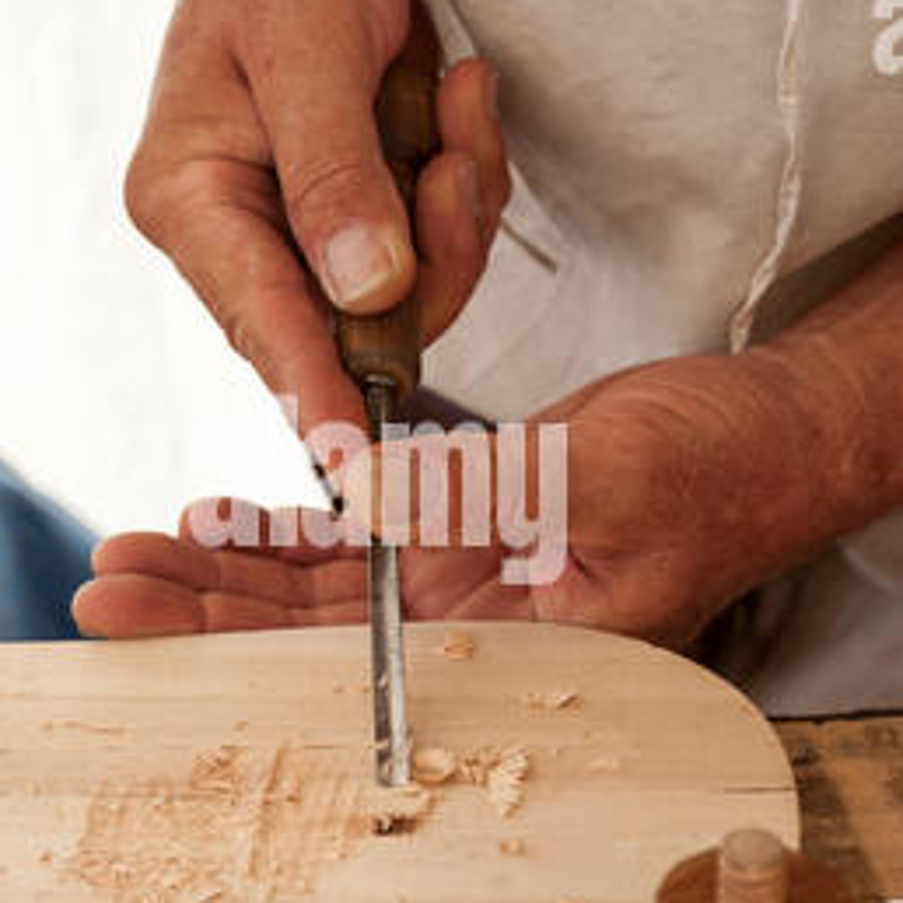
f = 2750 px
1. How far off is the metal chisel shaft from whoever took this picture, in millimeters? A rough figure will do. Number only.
848
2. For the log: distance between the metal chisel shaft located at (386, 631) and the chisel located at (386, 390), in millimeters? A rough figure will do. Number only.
85
